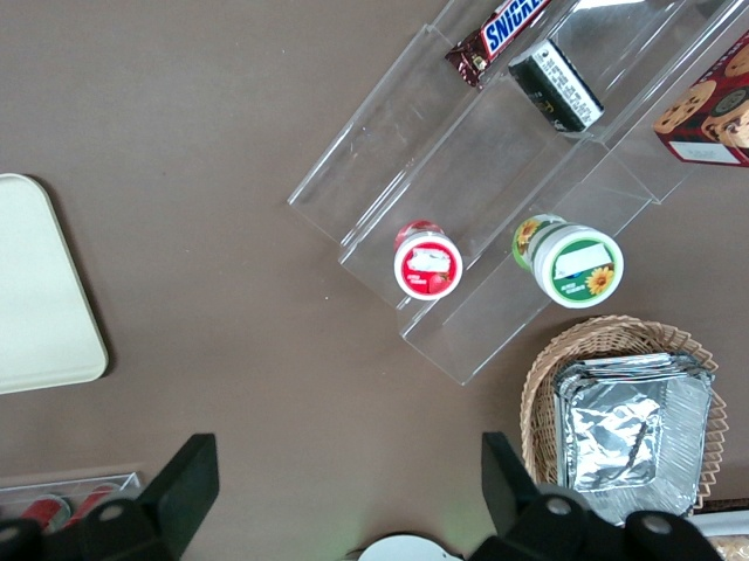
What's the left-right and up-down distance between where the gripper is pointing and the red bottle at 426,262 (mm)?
Right 46 mm / up 41 mm.
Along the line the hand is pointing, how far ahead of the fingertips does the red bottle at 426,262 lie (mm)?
Approximately 216 mm.
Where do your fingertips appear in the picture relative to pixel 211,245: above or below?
Below.
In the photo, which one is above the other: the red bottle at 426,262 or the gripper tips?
The red bottle at 426,262.
